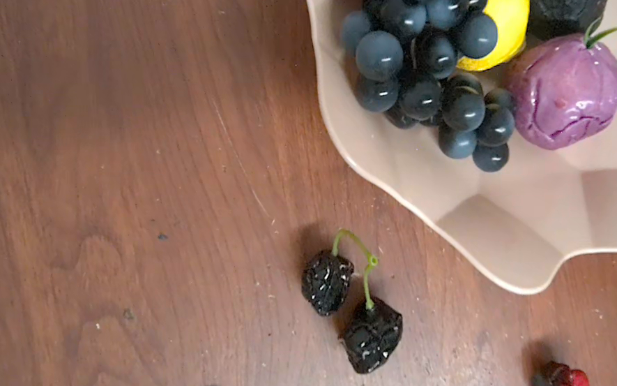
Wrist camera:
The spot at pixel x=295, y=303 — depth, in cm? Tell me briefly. Roughly 24.5cm.
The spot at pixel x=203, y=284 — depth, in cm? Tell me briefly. Roughly 23.6cm.
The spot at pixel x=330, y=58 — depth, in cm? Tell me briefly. Roughly 19.2cm.
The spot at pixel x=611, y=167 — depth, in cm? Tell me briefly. Roughly 22.7cm.
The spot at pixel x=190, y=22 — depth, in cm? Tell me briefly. Roughly 23.1cm.
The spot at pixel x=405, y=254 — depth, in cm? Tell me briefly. Roughly 25.5cm.
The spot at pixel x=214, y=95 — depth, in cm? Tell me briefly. Maybe 23.4cm.
